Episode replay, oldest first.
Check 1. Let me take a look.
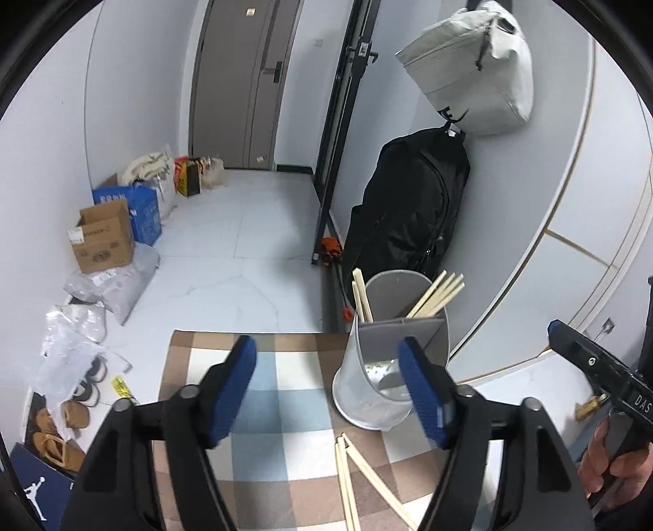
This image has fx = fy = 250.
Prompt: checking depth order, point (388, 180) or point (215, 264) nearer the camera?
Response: point (388, 180)

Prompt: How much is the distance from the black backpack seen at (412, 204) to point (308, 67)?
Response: approximately 81.0 in

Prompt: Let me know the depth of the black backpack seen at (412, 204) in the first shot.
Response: approximately 16.2 in

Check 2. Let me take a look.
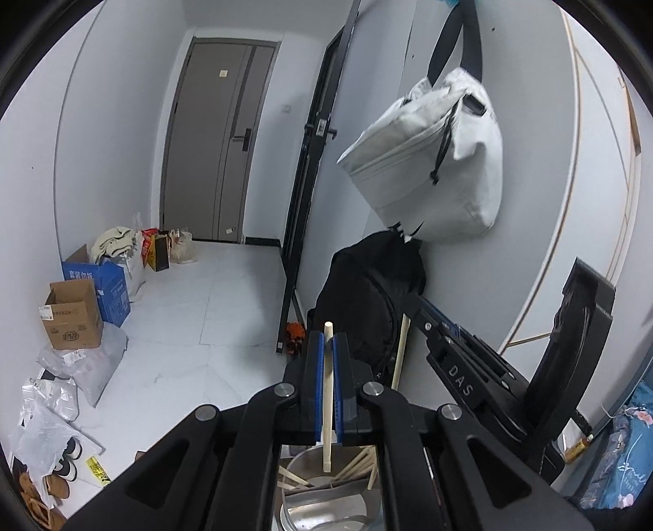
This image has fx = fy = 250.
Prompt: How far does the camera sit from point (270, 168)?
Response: approximately 80.2 in

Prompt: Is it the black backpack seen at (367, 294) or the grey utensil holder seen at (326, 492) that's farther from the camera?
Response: the black backpack

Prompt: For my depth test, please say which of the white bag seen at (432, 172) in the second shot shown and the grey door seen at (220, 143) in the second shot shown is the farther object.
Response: the grey door

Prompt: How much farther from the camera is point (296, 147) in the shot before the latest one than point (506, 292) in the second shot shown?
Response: 70.8 in

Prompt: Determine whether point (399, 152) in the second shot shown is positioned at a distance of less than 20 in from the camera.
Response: yes

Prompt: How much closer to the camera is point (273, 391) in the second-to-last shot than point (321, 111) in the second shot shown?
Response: 15.3 in

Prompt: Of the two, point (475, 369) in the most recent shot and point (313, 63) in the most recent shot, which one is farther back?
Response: point (313, 63) in the most recent shot

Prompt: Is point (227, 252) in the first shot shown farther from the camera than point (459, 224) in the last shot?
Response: yes

